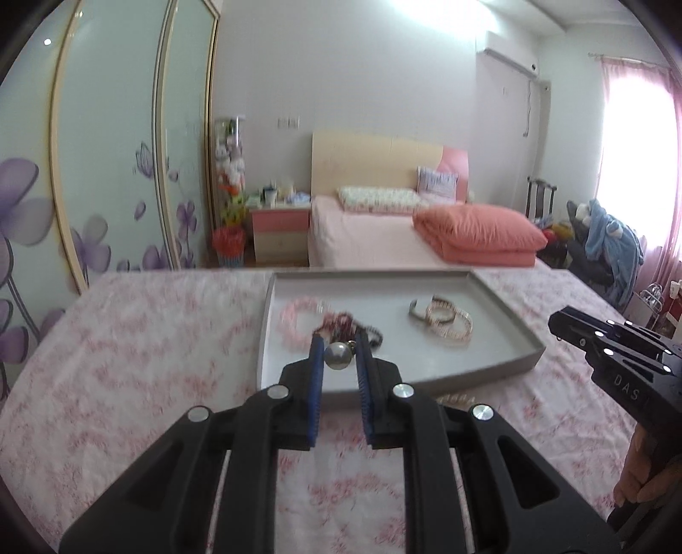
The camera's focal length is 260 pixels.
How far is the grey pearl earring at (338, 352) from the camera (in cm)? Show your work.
Real span: about 1.4 cm
Opposite edges: (338, 341), (338, 370)
Apparent span = 370 - 341 = 29 px
Distance = focal length * real span / apparent span = 260 * 1.4 / 29 = 12.6 cm
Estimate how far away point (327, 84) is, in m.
1.730
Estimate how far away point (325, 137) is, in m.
1.914
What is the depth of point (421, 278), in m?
0.406
